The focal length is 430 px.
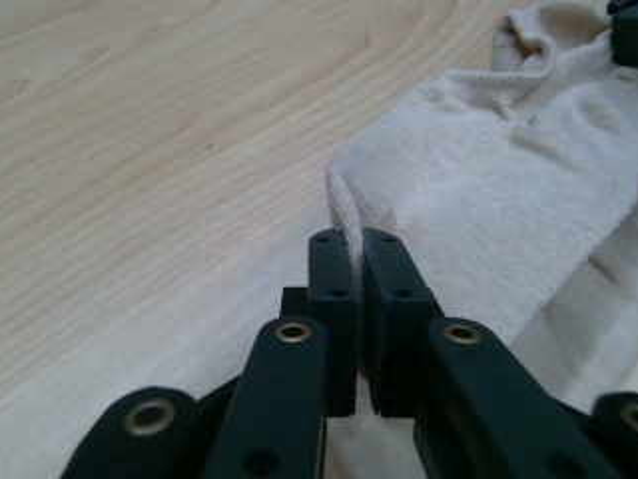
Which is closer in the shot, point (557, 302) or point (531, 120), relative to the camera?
point (531, 120)

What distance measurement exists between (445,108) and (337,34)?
15.4 centimetres

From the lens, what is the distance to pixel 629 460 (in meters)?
0.05

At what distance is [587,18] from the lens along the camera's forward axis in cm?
16.4

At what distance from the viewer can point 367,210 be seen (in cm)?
12.5

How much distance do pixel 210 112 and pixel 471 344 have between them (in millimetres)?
200

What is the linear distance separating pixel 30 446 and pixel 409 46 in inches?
10.78

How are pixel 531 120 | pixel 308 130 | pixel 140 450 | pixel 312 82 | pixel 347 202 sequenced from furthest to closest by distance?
1. pixel 312 82
2. pixel 308 130
3. pixel 531 120
4. pixel 347 202
5. pixel 140 450

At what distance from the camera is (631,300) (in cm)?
17.2

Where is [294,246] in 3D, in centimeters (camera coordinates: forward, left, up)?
(18.4, 1.1, -0.3)

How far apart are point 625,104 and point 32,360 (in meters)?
0.23

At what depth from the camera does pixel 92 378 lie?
15.1cm

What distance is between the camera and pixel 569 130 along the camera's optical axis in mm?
133

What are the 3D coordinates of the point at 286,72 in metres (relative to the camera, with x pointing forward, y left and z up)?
(0.252, 0.019, 0.097)

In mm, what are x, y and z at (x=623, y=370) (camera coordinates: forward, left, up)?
(154, -107, -46)

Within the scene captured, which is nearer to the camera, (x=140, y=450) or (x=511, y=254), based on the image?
(x=140, y=450)

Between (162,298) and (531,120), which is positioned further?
(162,298)

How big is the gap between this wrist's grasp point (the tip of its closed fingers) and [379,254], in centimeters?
2.1

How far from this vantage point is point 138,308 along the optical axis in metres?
0.17

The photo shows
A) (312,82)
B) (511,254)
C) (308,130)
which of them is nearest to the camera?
(511,254)

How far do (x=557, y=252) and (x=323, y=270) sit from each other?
0.06m

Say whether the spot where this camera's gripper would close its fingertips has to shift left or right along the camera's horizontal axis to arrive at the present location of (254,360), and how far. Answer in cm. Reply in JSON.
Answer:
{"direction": "left", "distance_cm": 1.7}

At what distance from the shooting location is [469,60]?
10.33 inches

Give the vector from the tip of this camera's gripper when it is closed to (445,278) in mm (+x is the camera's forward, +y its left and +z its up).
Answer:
(-15, -22, -1)

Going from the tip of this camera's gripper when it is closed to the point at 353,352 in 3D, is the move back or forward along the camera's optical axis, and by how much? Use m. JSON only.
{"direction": "back", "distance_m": 0.033}

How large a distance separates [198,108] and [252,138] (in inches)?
1.52

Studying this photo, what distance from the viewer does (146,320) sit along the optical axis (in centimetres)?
16.3
